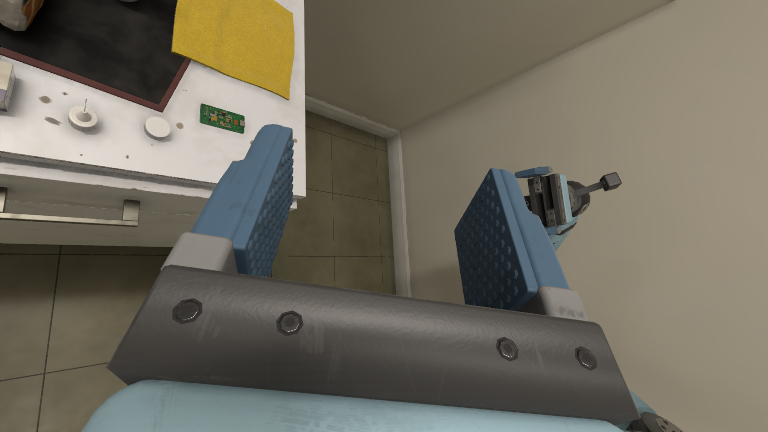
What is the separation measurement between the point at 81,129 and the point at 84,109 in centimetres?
3.2

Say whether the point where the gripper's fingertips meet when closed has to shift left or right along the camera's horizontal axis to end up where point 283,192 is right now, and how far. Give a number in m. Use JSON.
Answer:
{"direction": "left", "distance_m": 0.035}

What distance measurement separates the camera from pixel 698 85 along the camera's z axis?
3.187 feet

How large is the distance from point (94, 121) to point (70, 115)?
20 mm

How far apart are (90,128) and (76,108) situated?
2.3cm

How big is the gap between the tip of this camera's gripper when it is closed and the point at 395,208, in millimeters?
1675

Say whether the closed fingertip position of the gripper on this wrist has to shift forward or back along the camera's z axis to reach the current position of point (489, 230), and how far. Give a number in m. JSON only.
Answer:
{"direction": "back", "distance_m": 0.018}

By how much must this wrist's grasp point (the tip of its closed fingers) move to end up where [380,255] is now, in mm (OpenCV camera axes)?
(-19, 218, 1581)

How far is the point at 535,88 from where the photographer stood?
1.321 m

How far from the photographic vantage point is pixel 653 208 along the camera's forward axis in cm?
102.0

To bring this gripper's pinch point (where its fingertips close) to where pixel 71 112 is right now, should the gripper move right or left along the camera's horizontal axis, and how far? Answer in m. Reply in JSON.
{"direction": "left", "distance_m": 0.342}

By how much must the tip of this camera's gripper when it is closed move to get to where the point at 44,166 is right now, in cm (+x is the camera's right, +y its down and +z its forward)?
(-37.7, -4.3, 23.3)

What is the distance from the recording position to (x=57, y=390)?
84.1 centimetres

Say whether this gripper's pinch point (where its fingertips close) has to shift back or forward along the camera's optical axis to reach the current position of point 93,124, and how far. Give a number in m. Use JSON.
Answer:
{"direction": "forward", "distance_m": 0.239}

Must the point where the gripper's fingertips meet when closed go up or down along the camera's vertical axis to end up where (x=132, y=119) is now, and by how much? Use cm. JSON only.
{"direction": "up", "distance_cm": 10.9}

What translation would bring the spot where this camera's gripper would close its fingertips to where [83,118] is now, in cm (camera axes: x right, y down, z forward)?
(-33.0, -9.5, 23.0)

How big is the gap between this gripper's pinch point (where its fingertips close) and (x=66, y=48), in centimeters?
47.2

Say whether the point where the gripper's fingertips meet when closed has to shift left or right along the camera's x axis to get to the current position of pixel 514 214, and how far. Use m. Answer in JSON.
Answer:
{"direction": "right", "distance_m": 0.042}

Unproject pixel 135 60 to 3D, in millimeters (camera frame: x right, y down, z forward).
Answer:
(-318, -199, 420)

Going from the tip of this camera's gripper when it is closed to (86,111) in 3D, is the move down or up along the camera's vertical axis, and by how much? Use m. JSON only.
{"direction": "up", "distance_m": 0.102}
